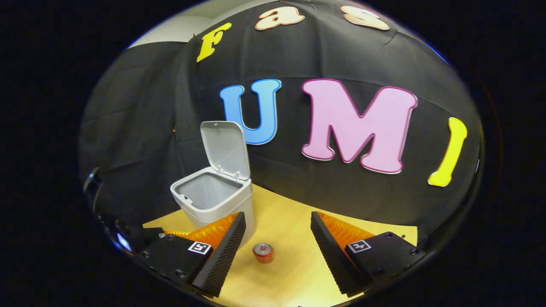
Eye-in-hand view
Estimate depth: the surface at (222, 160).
Roughly 0.422 m from the viewpoint.

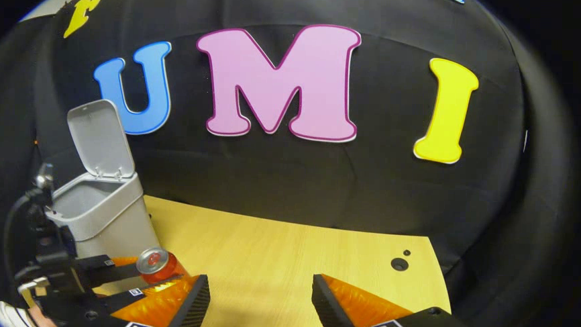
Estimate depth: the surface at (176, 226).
Roughly 0.588 m from the viewpoint.

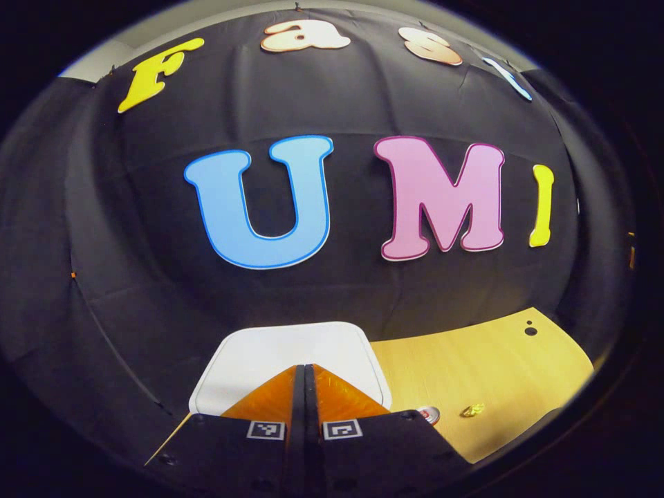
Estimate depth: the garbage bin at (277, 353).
Roughly 0.241 m from the viewpoint.

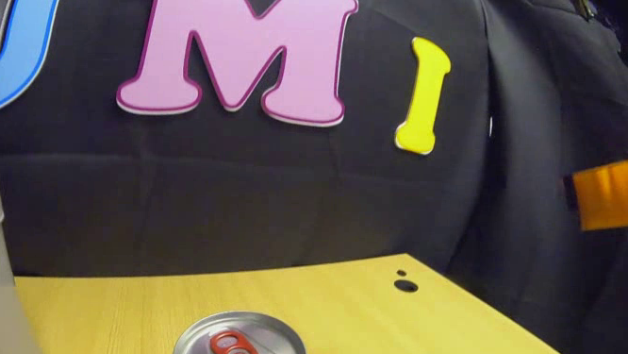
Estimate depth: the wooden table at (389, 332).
Roughly 0.450 m from the viewpoint.

